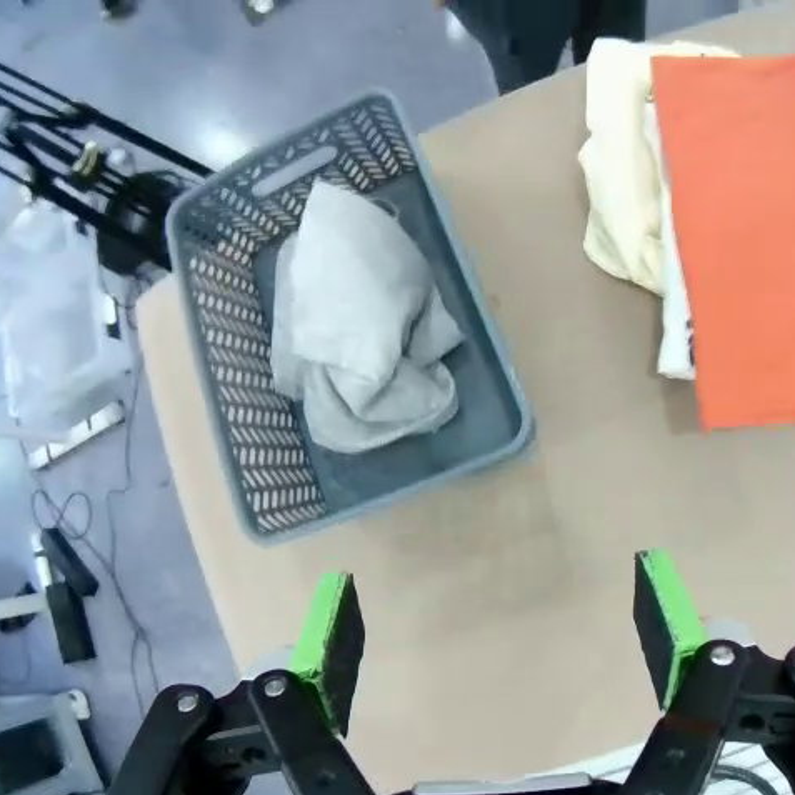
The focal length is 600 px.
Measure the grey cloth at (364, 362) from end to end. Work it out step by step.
Real size ≈ 19.7 cm
Endpoints: (360, 450), (373, 205)
Size in the image = √((373 − 360)² + (450 − 205)²) = 245 px
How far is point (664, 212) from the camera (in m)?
0.44
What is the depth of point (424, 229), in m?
0.54
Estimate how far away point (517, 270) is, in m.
0.51
